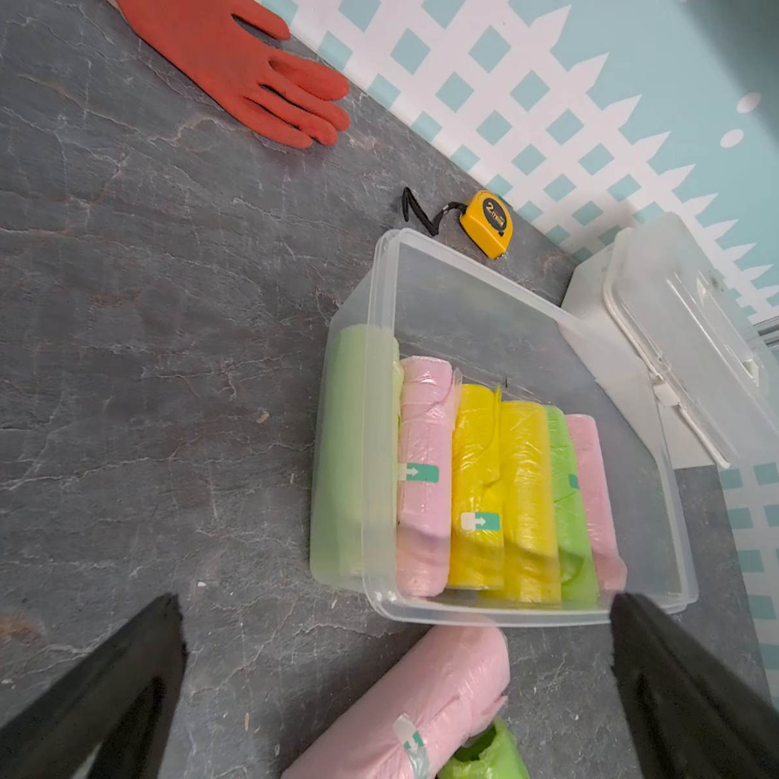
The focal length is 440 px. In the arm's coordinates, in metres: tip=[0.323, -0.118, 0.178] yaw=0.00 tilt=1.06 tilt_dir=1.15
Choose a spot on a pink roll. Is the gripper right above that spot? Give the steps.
Pink roll: at (435, 696)
Going straight down, the gripper lands at: (197, 614)
Gap right in the image ~ 0.118 m
Gap up in the image ~ -0.037 m
Image right, in the arm's axes = (cos(yaw), sin(yaw)) = (cos(0.00), sin(0.00)) = (1.000, 0.000)
Image up, in the arm's axes = (-sin(yaw), cos(yaw)) = (0.000, 1.000)
Move = gap right * image right + gap up * image up = 0.118 * (1.000, 0.000) + (-0.037) * (0.000, 1.000) = (0.118, -0.037) m
New position = tip + move = (0.323, -0.118) + (0.118, -0.037) = (0.441, -0.155) m
Length of the move = sqrt(0.118**2 + (-0.037)**2) = 0.124 m
Lined up (within 0.02 m)? 0.124 >= 0.02, so no
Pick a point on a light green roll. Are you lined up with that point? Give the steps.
Light green roll: at (578, 577)
Going straight down, the gripper lands at: (197, 614)
Gap right in the image ~ 0.252 m
Gap up in the image ~ 0.021 m
Image right, in the arm's axes = (cos(yaw), sin(yaw)) = (cos(0.00), sin(0.00)) = (1.000, 0.000)
Image up, in the arm's axes = (-sin(yaw), cos(yaw)) = (0.000, 1.000)
Move = gap right * image right + gap up * image up = 0.252 * (1.000, 0.000) + 0.021 * (0.000, 1.000) = (0.252, 0.021) m
New position = tip + move = (0.323, -0.118) + (0.252, 0.021) = (0.575, -0.097) m
Length of the move = sqrt(0.252**2 + 0.021**2) = 0.253 m
Lined up (within 0.02 m)? 0.253 >= 0.02, so no
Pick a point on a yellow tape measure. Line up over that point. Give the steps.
Yellow tape measure: at (483, 217)
Going straight down, the gripper lands at: (197, 614)
Gap right in the image ~ 0.209 m
Gap up in the image ~ 0.336 m
Image right, in the arm's axes = (cos(yaw), sin(yaw)) = (cos(0.00), sin(0.00)) = (1.000, 0.000)
Image up, in the arm's axes = (-sin(yaw), cos(yaw)) = (0.000, 1.000)
Move = gap right * image right + gap up * image up = 0.209 * (1.000, 0.000) + 0.336 * (0.000, 1.000) = (0.209, 0.336) m
New position = tip + move = (0.323, -0.118) + (0.209, 0.336) = (0.532, 0.218) m
Length of the move = sqrt(0.209**2 + 0.336**2) = 0.396 m
Lined up to begin with (within 0.02 m)? 0.396 >= 0.02, so no
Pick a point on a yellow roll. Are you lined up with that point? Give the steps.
Yellow roll: at (474, 469)
Going straight down, the gripper lands at: (197, 614)
Gap right in the image ~ 0.151 m
Gap up in the image ~ 0.081 m
Image right, in the arm's axes = (cos(yaw), sin(yaw)) = (cos(0.00), sin(0.00)) = (1.000, 0.000)
Image up, in the arm's axes = (-sin(yaw), cos(yaw)) = (0.000, 1.000)
Move = gap right * image right + gap up * image up = 0.151 * (1.000, 0.000) + 0.081 * (0.000, 1.000) = (0.151, 0.081) m
New position = tip + move = (0.323, -0.118) + (0.151, 0.081) = (0.474, -0.037) m
Length of the move = sqrt(0.151**2 + 0.081**2) = 0.171 m
Lined up (within 0.02 m)? 0.171 >= 0.02, so no
